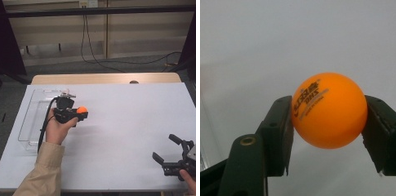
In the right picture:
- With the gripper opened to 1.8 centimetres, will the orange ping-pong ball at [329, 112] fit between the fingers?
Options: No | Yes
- No
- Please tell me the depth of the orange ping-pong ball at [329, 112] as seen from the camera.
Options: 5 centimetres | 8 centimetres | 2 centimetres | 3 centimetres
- 8 centimetres
